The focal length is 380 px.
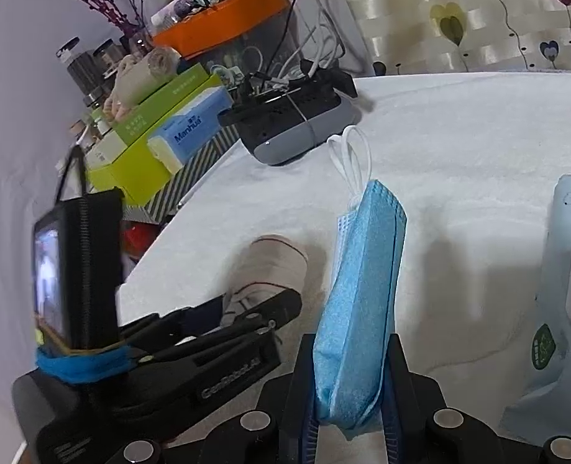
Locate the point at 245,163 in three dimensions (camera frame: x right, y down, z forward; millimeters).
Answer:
(-55, -90, 502)

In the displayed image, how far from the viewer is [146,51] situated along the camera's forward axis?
0.846 m

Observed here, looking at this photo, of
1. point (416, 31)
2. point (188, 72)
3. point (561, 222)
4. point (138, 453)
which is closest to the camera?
point (138, 453)

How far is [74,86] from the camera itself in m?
0.964

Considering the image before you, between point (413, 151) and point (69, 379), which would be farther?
point (413, 151)

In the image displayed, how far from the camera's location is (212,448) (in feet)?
0.227

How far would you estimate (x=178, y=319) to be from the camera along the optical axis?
239mm

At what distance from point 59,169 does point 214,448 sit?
1.149 m

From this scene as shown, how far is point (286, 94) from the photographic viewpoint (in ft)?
1.410

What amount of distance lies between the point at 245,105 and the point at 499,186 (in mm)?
295

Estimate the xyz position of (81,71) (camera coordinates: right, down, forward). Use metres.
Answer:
(-0.620, -0.471, 0.945)

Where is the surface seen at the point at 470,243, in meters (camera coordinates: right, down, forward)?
(0.127, 0.007, 0.242)

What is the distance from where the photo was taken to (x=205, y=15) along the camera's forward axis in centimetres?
63.1

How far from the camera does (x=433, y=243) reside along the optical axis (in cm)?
26.0

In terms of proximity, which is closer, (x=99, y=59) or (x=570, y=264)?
(x=570, y=264)

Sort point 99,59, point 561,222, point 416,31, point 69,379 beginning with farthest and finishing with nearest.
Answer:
point 99,59
point 416,31
point 561,222
point 69,379

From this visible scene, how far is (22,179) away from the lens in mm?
910

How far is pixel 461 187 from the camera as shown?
0.930 ft

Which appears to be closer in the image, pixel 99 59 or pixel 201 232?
pixel 201 232

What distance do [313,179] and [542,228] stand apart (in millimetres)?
231

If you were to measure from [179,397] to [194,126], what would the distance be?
18.84 inches

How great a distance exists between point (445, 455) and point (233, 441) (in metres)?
0.045

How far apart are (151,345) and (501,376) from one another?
20.3 centimetres
